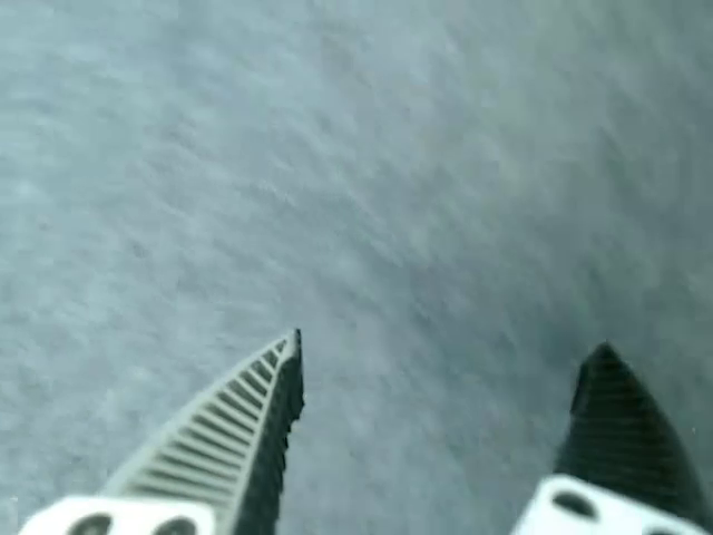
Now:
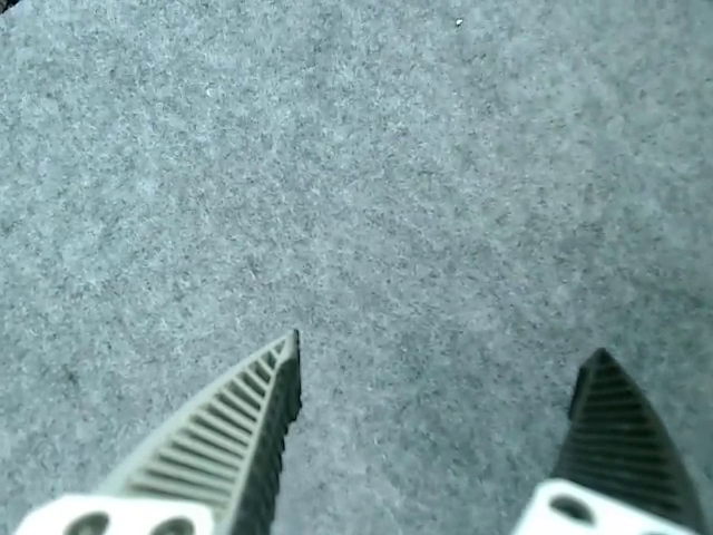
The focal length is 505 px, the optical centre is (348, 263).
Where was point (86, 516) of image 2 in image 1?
on the gripper
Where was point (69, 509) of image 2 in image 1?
on the gripper
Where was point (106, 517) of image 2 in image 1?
on the gripper
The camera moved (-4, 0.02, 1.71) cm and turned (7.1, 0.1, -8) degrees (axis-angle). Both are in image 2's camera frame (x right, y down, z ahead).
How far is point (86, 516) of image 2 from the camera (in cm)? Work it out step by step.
Same point in image 1: it moves with the camera, so can't triangulate
Depth: about 7.1 cm
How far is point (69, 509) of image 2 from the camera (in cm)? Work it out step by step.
Same point in image 1: it moves with the camera, so can't triangulate
Depth: about 7.1 cm
